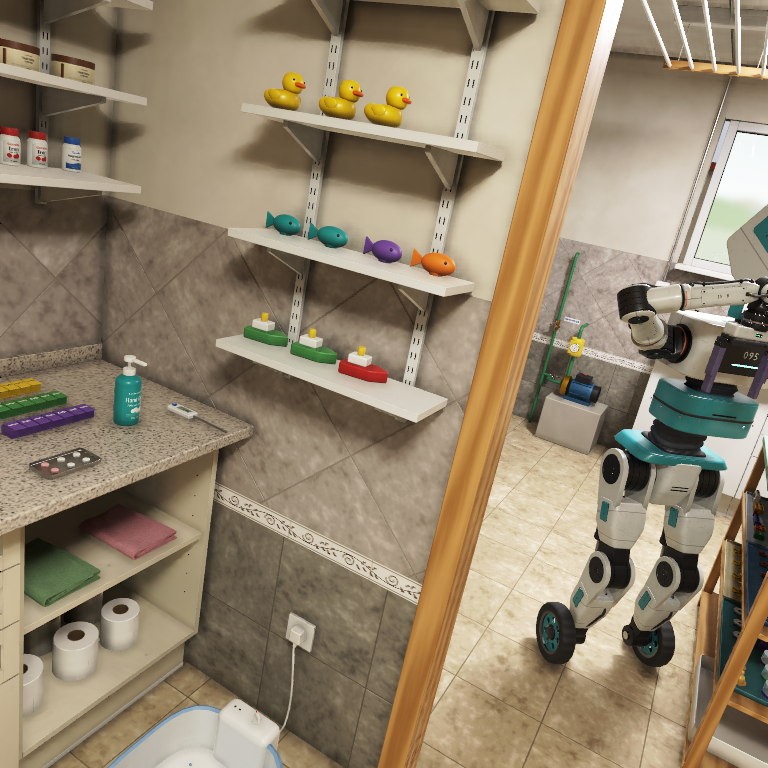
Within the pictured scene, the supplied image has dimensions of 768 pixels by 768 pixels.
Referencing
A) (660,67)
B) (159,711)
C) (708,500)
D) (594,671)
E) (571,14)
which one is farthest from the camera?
(660,67)

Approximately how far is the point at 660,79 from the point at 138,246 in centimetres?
355.9

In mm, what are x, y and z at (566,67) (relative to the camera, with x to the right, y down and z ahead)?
(321, -556, 1117)

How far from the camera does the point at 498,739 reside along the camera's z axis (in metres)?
1.919

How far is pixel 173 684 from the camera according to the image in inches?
74.22

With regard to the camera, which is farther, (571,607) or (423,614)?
(571,607)

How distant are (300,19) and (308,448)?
38.00 inches

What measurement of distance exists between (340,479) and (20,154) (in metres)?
1.086

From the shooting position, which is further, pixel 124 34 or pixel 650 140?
pixel 650 140

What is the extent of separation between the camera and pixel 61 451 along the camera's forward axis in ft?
4.382

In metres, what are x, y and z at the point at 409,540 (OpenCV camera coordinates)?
(0.060, 0.365, 1.485)

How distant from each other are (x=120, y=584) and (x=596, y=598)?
154.9 centimetres

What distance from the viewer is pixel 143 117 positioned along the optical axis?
5.352 feet

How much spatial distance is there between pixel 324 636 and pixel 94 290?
115.0 cm

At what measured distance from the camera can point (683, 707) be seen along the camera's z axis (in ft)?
7.203

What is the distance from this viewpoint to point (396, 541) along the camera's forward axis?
150.4 centimetres

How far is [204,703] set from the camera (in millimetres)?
1843

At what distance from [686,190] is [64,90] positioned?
3.664m

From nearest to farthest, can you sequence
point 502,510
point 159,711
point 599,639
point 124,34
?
point 124,34 < point 159,711 < point 599,639 < point 502,510

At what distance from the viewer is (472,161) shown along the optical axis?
4.078ft

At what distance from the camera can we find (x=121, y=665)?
1.706m

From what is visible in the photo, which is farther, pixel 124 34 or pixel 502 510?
pixel 502 510

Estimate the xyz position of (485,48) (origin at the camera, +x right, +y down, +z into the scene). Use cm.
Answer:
(18.8, -62.1, 117.8)
